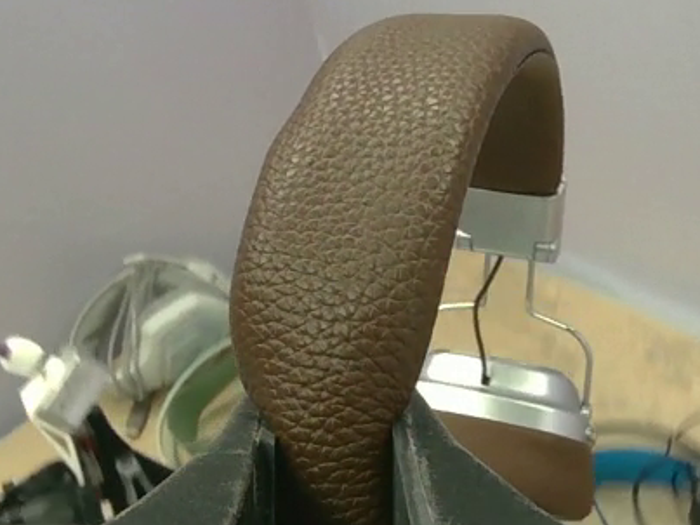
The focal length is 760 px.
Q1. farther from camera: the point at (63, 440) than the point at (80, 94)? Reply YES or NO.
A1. NO.

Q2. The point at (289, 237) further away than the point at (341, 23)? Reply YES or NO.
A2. NO.

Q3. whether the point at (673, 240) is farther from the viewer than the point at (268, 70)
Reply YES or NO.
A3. NO.

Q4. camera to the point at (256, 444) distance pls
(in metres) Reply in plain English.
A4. The distance from the camera to the point at (256, 444) is 0.103 metres.

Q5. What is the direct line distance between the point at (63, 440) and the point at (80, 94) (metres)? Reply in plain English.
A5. The 3D distance between the point at (63, 440) and the point at (80, 94) comes to 0.483 metres.

